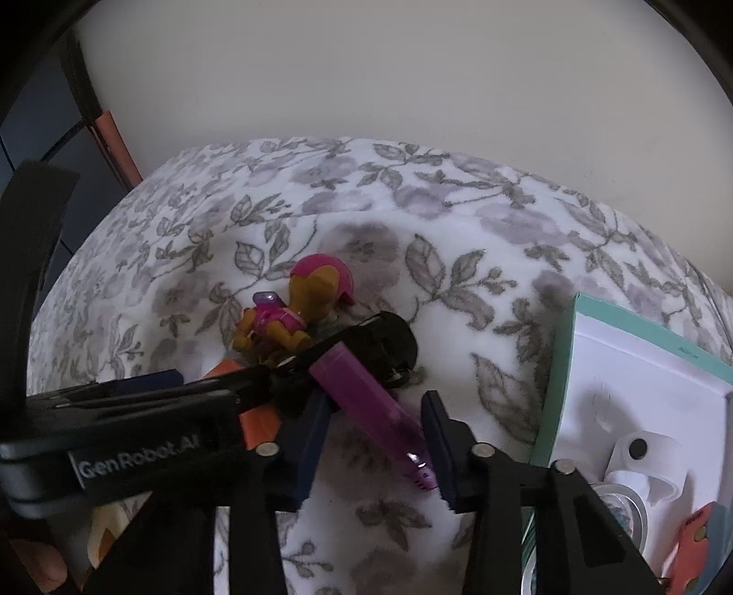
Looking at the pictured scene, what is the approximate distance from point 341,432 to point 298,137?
0.414 m

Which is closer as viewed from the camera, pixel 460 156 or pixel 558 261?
pixel 558 261

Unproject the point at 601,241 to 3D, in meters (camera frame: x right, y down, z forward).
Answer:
(0.199, -0.070, 0.176)

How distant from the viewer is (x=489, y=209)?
0.206m

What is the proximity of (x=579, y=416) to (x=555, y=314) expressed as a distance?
0.218 ft

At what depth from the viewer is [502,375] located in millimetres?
139

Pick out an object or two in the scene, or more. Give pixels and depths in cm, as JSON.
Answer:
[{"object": "teal box", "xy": [563, 365], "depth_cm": 11.1}, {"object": "purple translucent stick", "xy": [371, 402], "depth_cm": 11.6}, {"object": "dog", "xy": [293, 315], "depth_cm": 15.0}]

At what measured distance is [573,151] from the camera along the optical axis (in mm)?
194

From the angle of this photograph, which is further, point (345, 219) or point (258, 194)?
point (258, 194)

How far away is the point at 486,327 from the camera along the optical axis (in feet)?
0.507

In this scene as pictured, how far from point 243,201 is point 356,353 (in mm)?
245

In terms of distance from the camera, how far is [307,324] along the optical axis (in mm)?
155

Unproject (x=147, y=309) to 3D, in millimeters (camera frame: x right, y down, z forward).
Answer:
(-216, -13, 208)

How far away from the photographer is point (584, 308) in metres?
0.126

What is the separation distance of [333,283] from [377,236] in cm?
7.7

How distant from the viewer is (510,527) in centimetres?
4.5

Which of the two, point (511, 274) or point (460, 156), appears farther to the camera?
point (460, 156)

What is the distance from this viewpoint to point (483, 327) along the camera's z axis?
0.155 meters
